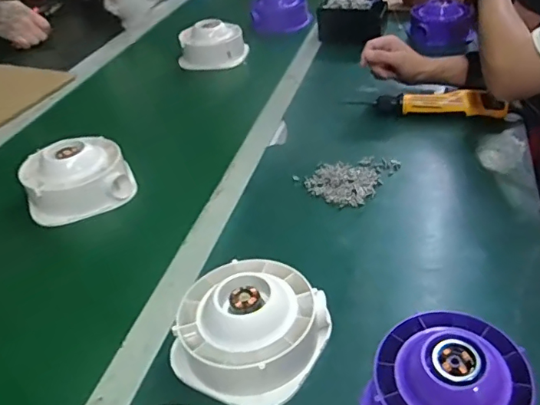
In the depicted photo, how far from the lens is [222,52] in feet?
3.397

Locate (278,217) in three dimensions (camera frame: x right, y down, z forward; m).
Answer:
(0.013, 0.020, 0.651)

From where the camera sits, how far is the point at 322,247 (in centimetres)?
59.3

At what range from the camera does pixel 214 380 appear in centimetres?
47.1

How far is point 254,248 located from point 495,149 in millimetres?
399

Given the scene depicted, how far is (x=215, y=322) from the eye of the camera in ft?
1.487

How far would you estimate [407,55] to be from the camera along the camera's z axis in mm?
806

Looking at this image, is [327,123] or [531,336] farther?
[327,123]

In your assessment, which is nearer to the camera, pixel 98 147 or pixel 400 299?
pixel 400 299

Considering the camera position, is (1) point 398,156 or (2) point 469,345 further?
(1) point 398,156

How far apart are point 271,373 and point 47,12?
1.056 meters

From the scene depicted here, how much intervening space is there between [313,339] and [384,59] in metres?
0.508

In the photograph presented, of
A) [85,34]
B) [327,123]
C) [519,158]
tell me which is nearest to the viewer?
[519,158]

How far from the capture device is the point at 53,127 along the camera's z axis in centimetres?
121.2

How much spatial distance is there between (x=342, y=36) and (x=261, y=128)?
20.26 inches

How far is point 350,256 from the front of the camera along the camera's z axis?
57.9cm

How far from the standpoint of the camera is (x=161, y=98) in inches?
50.85

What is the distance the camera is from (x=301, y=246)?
59.9cm

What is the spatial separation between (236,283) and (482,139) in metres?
0.485

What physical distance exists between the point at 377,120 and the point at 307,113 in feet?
0.402

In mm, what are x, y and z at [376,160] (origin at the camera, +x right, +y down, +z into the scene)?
(158, -61, 717)

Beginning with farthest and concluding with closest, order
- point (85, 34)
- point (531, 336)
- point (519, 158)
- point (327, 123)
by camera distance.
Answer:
point (85, 34) → point (327, 123) → point (519, 158) → point (531, 336)

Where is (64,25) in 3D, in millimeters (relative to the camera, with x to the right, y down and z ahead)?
(-472, -415, 1272)
